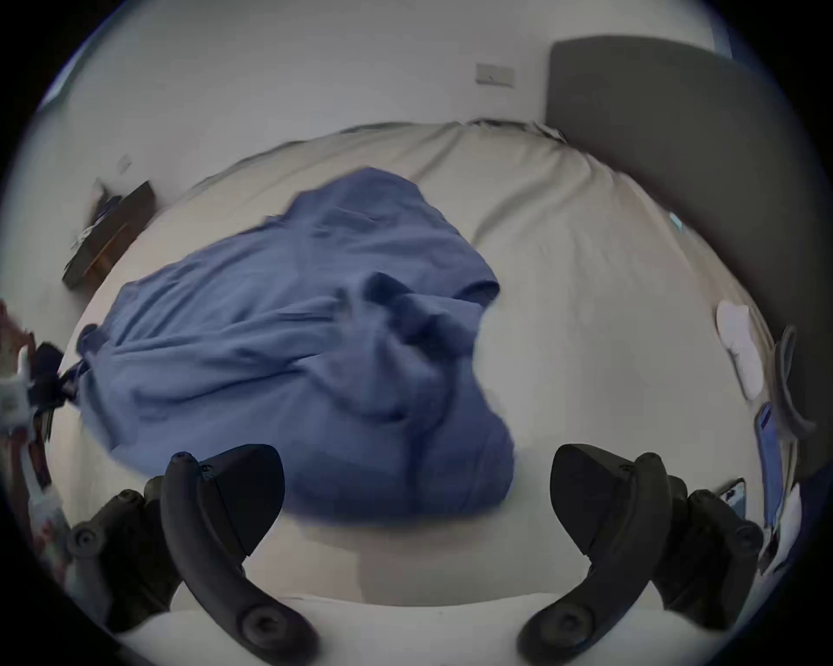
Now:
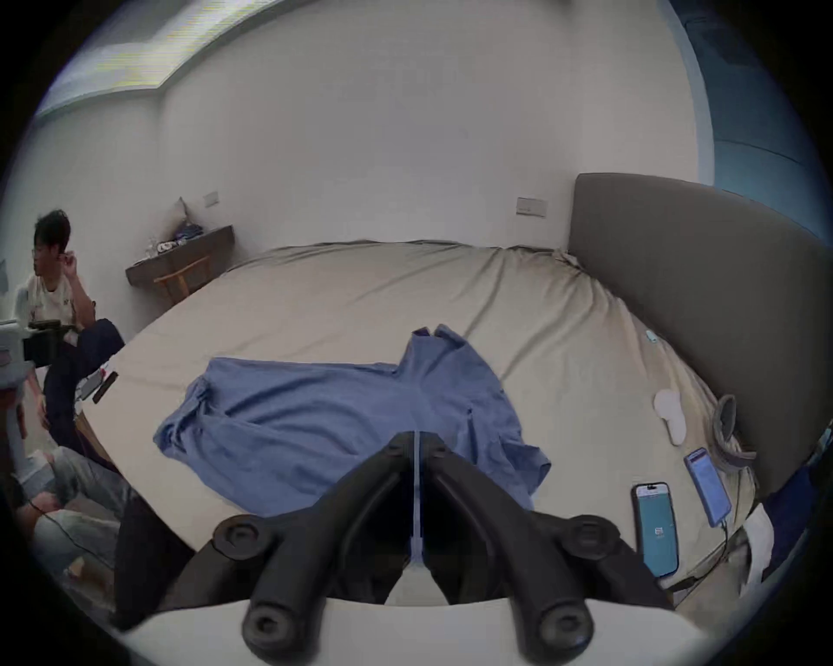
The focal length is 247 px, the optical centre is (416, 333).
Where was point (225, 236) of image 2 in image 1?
[144, 196]
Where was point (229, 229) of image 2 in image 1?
[146, 186]
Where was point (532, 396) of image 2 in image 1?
[522, 302]
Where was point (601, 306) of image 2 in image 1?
[602, 176]
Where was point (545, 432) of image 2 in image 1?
[560, 395]
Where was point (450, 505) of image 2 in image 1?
on the gripper
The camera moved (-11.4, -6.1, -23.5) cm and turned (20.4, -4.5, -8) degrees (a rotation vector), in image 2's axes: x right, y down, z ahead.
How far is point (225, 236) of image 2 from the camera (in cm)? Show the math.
Match in image 1: (144, 196)
Lens distortion: too large to triangulate
Depth by eye ≈ 135.7 cm
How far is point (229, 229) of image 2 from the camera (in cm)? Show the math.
Match in image 1: (146, 186)
Lens distortion: too large to triangulate
Depth by eye ≈ 138.0 cm
